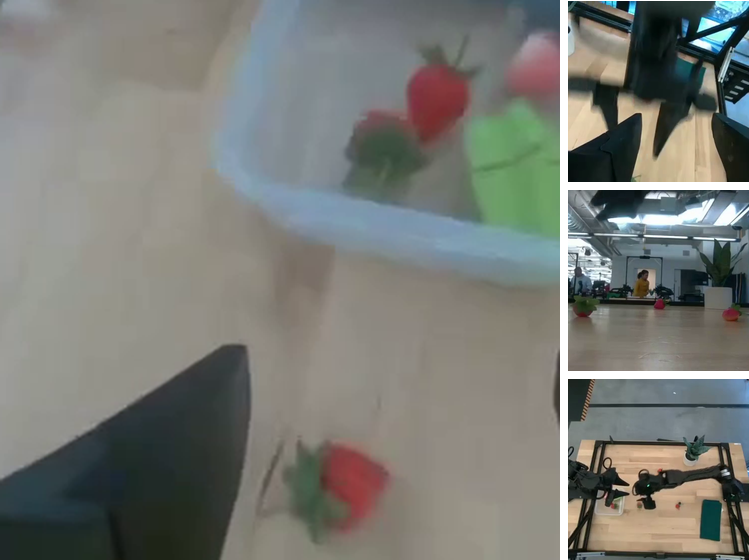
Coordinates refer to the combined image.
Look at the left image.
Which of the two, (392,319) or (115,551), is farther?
(392,319)

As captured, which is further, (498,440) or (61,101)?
(61,101)

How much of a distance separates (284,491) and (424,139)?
6.85 inches

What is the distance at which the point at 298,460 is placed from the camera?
273 millimetres

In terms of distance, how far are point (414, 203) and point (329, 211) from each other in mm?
77

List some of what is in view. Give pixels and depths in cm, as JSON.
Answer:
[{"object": "loose strawberry", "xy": [336, 482], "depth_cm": 26.3}]

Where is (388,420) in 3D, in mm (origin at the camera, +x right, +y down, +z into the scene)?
(47, 60, 277)

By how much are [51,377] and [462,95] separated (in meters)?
0.231

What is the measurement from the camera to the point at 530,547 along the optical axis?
251 mm

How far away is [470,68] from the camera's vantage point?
327 millimetres

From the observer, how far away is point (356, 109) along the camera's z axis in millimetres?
331

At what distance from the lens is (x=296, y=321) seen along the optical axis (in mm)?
299

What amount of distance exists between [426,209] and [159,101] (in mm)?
157

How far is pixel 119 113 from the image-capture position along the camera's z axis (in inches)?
14.05

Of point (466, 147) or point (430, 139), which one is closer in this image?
point (466, 147)

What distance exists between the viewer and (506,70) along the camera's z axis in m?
0.322

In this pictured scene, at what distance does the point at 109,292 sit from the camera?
0.313 metres

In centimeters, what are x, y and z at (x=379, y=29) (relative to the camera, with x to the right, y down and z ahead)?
(5.4, -13.4, 34.6)
